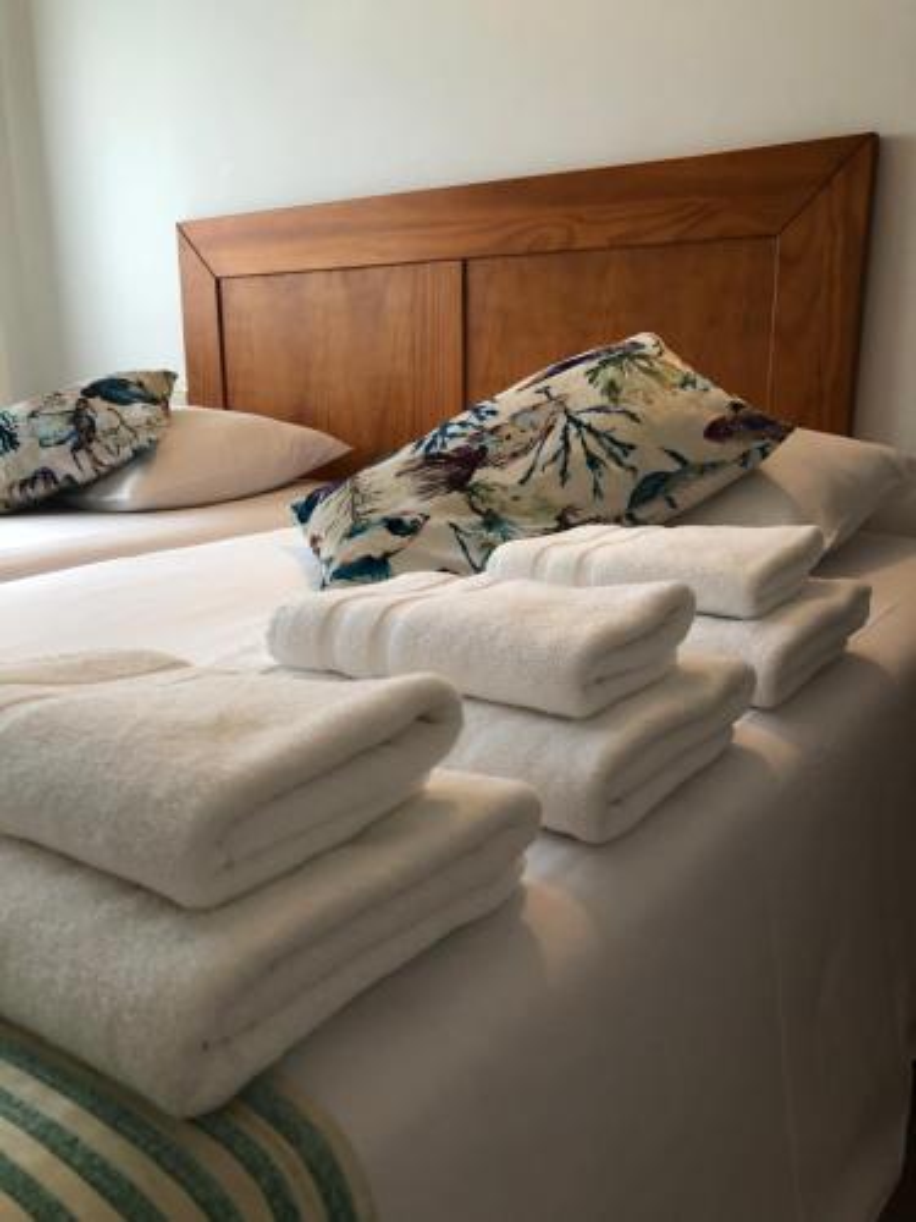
The large bath towel located at [494, 636] has a depth from the camera of 131 cm.
The bed frame located at [536, 287] has a depth from the camera of 219 cm.
Point [690, 947] has a depth from the camera of 123 cm.
The floral patterned pillow located at [543, 468] has a depth from the camera of 178 cm.
The white pillow located at [211, 463] has a depth from the camera of 230 cm.
Point [384, 739] has a depth from the camera of 115 cm.
Looking through the camera, point [631, 218] is about 208 cm away.
